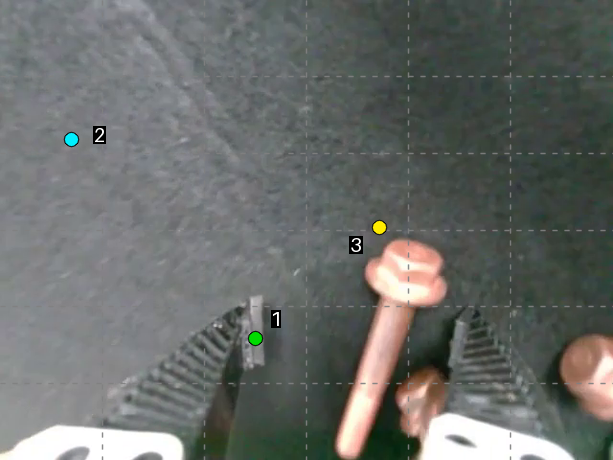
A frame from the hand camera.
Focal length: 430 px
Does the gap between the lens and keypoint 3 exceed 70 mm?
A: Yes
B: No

A: Yes

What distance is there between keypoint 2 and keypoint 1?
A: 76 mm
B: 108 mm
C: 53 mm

A: 76 mm

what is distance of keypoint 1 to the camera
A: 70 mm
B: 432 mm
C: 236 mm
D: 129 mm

D: 129 mm

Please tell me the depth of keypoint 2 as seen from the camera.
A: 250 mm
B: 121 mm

B: 121 mm

